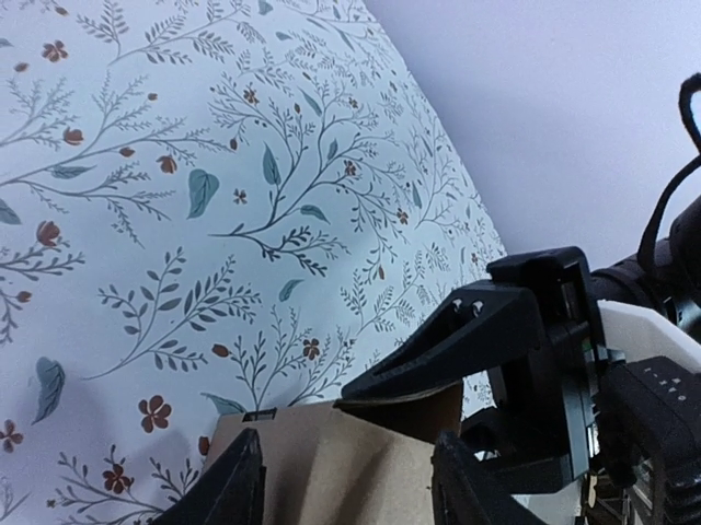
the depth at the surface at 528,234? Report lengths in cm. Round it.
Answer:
~61cm
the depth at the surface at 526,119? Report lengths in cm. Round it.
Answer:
~53cm
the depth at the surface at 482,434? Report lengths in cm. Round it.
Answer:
~16cm
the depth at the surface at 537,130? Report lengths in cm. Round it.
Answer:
~53cm
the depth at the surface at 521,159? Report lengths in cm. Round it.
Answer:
~56cm
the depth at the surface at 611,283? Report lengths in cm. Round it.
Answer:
~15cm
